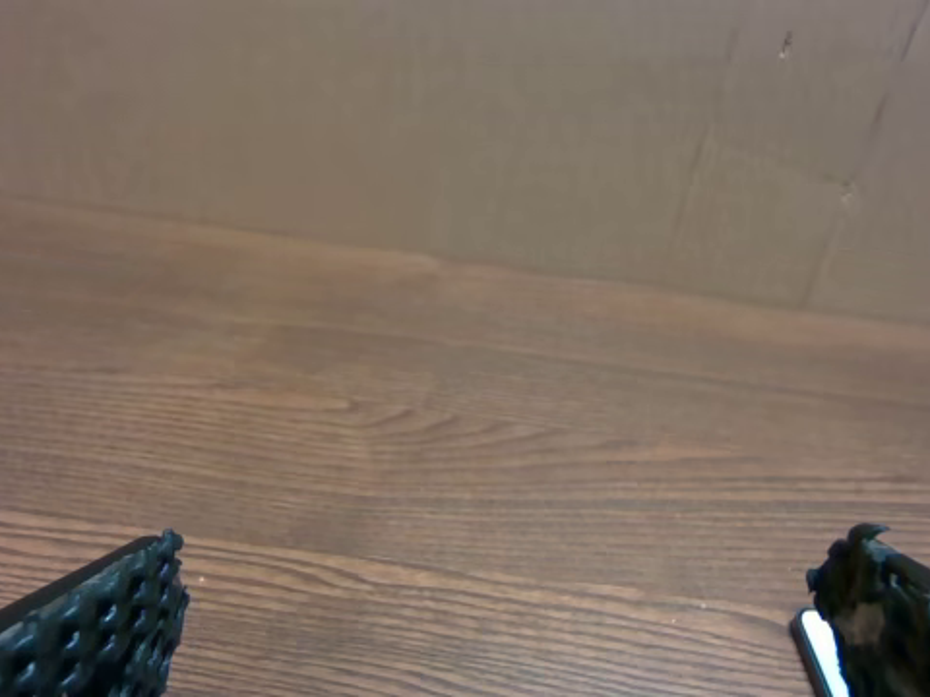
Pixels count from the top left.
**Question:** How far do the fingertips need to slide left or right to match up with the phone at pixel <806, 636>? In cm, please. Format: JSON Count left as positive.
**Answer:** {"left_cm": -15.0}

